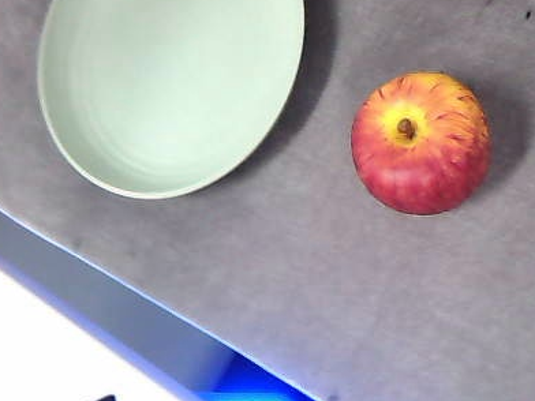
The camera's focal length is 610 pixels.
In the depth comparison of the apple and the plate, the closer one is the apple.
The apple measures 71 millimeters across.
